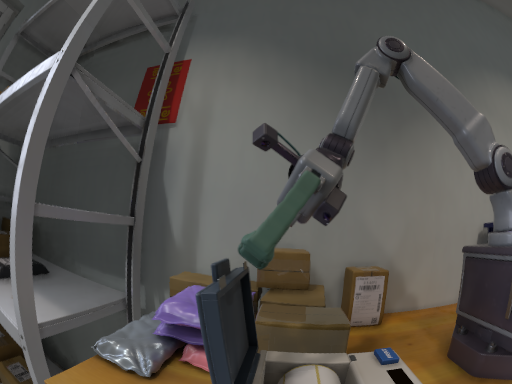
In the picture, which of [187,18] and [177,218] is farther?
[187,18]

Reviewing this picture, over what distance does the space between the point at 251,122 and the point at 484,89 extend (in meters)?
1.068

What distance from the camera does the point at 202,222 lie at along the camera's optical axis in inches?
26.66

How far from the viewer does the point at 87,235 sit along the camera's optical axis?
741 millimetres

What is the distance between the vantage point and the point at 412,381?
13.8 cm

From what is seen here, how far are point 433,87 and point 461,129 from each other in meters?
0.088

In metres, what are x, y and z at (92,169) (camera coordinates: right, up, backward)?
(-0.677, 0.093, -0.787)

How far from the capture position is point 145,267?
682 mm

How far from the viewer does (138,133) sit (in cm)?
69.0

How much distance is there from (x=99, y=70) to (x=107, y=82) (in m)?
0.158

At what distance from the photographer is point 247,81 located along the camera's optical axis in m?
0.737

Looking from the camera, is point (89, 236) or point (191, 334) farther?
point (89, 236)

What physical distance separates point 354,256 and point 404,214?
202 millimetres

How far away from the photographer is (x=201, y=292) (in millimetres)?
150

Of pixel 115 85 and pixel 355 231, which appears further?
pixel 115 85

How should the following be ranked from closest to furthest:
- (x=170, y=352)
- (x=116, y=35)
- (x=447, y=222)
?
(x=170, y=352) < (x=447, y=222) < (x=116, y=35)

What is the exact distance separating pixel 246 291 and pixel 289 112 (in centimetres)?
58.4

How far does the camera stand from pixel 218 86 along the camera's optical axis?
2.465ft

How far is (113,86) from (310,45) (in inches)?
34.49

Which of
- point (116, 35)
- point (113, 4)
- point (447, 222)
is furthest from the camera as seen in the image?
point (116, 35)

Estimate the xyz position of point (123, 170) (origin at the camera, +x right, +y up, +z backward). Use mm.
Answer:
(-491, 80, -756)

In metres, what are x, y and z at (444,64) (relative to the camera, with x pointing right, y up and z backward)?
(0.798, 0.540, -0.638)

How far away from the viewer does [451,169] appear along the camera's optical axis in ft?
1.906
